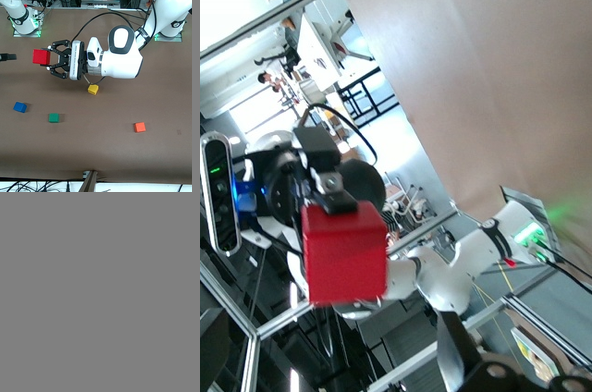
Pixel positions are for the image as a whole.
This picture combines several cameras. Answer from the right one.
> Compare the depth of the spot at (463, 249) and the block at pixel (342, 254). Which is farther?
the spot at (463, 249)
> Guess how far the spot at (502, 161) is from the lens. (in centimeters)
108.7 centimeters
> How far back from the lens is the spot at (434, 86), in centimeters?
119.7 centimeters
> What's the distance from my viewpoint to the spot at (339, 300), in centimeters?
22.6 centimeters
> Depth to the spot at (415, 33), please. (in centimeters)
108.6 centimeters
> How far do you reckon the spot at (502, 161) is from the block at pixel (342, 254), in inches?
37.3 inches
